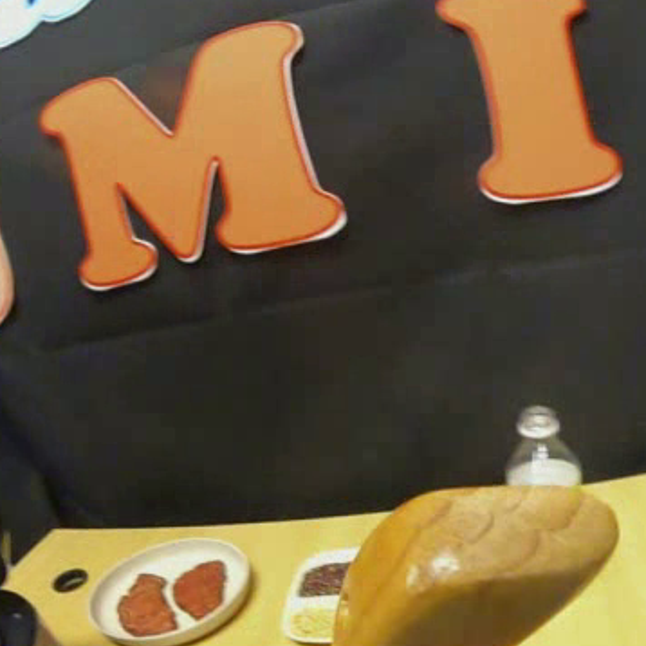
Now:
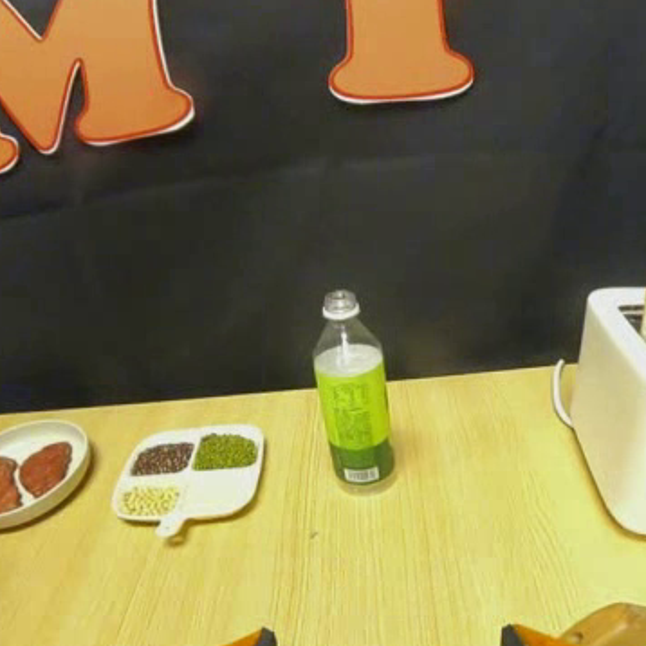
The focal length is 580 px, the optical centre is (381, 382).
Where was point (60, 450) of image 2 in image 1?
[215, 569]
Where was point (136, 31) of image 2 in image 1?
[275, 129]
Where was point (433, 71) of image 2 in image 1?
[583, 165]
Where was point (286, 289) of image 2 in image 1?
[449, 398]
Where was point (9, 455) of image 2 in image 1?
[158, 572]
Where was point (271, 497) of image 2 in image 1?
hidden
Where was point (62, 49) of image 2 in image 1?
[196, 147]
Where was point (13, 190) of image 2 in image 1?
[152, 299]
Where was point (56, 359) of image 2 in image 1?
[202, 472]
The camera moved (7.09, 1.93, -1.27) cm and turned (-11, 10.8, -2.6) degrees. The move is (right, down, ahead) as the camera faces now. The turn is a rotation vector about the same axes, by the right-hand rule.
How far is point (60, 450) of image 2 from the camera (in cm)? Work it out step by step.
In image 1: (215, 569)
Lens distortion: too large to triangulate
Depth: about 61.5 cm
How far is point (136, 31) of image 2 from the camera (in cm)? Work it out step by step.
In image 1: (275, 129)
Lens distortion: too large to triangulate
Depth: about 50.1 cm
